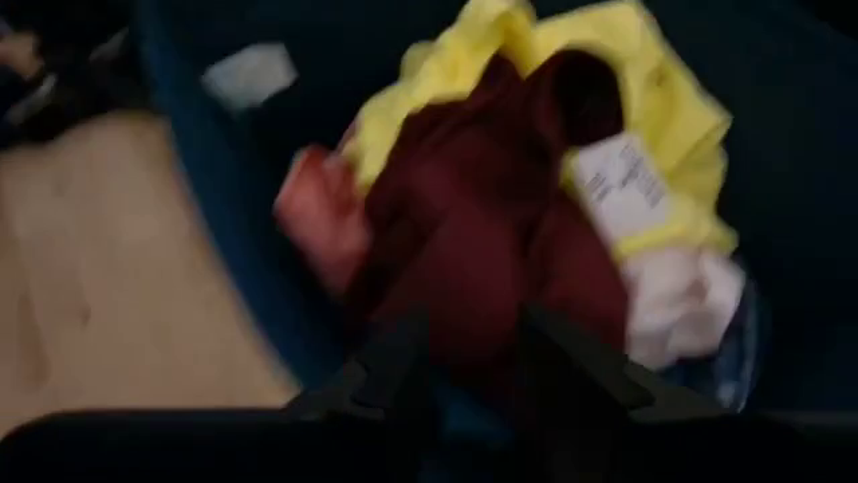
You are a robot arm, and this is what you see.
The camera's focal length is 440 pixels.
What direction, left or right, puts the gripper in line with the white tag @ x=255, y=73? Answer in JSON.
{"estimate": "left"}
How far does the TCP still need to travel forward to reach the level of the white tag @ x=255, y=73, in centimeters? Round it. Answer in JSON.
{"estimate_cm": 21}
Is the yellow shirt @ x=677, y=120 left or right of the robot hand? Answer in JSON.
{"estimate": "right"}
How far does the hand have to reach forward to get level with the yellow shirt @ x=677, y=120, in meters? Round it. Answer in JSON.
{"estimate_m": 0.19}
